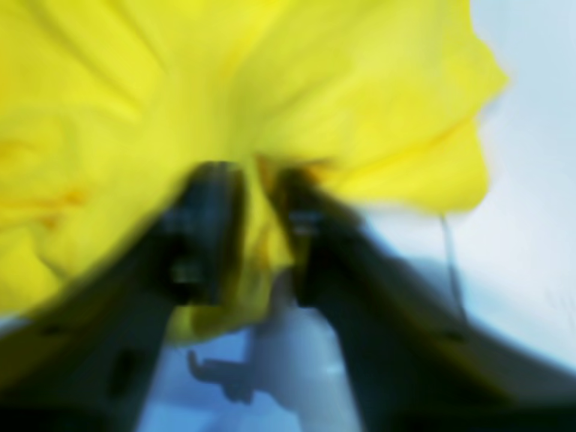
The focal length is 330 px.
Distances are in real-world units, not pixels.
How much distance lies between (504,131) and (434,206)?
0.122 ft

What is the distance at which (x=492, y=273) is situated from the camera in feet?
0.438

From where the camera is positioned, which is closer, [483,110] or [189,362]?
[483,110]

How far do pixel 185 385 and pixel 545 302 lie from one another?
0.539ft

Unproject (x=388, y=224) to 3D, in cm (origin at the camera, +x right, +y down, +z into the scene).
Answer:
(3.7, 0.3, 12.7)

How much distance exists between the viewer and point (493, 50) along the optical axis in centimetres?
12.6

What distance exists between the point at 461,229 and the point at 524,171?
3.0 cm

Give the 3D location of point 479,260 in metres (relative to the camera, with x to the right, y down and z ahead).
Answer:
(0.072, 0.017, 0.134)

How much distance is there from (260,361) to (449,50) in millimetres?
143

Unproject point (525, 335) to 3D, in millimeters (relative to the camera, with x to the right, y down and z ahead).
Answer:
(87, 44, 131)

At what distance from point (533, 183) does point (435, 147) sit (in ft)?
0.128

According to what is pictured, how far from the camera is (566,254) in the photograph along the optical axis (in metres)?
0.128

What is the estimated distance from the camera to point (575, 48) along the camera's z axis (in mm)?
123

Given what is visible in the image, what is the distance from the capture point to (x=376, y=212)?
12.8 centimetres

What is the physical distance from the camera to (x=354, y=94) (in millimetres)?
118

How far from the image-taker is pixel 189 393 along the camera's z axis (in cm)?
17.0

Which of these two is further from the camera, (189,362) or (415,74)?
(189,362)

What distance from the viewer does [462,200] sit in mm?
125

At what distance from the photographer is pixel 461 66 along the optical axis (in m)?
0.120
